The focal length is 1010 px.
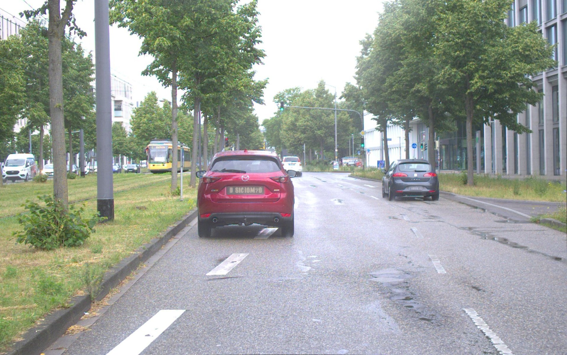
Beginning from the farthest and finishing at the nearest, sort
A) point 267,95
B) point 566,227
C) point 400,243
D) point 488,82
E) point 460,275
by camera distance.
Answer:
1. point 267,95
2. point 488,82
3. point 566,227
4. point 400,243
5. point 460,275

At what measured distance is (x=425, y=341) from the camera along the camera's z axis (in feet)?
27.3

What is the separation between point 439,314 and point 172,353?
321cm

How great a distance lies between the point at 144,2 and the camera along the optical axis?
33684mm

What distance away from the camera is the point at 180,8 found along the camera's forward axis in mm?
33745

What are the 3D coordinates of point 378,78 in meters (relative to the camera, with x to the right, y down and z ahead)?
(6.51, -6.32, 67.81)

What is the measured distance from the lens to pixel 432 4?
1744 inches

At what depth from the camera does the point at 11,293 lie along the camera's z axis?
9.81 m

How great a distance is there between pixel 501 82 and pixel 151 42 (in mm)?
15795

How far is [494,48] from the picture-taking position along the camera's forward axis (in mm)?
43227

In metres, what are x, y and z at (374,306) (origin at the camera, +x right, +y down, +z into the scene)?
(0.96, 1.35, 10.37)

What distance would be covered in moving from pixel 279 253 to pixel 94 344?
7808 millimetres

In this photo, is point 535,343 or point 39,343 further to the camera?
point 535,343

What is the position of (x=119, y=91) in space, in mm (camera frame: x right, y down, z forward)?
(-3276, -1657, 20449)

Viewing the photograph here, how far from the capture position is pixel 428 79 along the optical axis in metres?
46.6

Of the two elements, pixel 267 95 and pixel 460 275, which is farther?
pixel 267 95

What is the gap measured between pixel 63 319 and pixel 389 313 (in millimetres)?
3118

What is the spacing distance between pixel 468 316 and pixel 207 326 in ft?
8.26

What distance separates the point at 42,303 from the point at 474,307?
4.28 m

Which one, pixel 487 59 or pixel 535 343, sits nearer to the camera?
pixel 535 343

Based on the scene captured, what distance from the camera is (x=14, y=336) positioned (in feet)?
24.3

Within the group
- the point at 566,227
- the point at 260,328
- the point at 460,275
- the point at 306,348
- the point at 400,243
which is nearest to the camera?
the point at 306,348

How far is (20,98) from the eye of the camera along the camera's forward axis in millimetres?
53842
